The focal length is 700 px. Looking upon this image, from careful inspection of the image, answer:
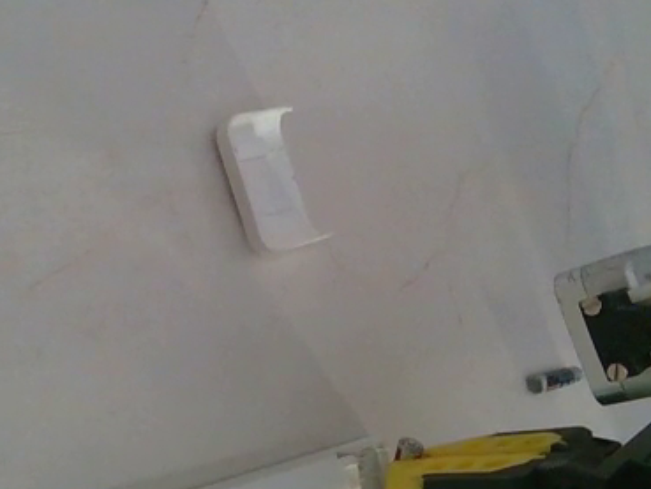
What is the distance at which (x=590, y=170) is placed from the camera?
18.49 inches

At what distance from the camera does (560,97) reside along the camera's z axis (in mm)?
462

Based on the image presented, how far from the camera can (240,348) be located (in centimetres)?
25.3

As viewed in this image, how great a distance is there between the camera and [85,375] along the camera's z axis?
0.21 metres

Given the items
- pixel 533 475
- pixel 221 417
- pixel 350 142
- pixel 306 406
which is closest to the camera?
pixel 533 475

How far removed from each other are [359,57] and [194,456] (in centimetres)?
19.8

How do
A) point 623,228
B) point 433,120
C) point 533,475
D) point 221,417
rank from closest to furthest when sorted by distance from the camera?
point 533,475, point 221,417, point 433,120, point 623,228

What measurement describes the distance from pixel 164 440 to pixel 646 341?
148 mm

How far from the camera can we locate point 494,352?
0.36 m

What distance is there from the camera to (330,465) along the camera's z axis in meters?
0.26

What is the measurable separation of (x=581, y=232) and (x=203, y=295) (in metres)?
0.28

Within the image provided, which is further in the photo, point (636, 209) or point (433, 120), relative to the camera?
point (636, 209)

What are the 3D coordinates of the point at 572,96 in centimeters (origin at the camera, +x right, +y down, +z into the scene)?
(16.1, -9.7, 47.4)

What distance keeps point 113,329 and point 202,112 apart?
91 millimetres

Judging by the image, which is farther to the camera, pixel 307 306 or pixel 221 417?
pixel 307 306

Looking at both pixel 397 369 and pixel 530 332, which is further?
pixel 530 332

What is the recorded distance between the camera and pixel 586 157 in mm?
471

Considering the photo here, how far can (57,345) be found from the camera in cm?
20.7

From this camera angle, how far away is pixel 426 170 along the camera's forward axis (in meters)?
0.35

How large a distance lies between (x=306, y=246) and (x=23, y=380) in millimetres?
126

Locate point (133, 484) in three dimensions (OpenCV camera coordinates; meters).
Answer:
(-0.061, 0.077, 0.214)

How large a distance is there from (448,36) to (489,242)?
115 mm

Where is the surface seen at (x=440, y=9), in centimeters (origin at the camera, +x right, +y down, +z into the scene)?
(6.1, -12.7, 38.6)
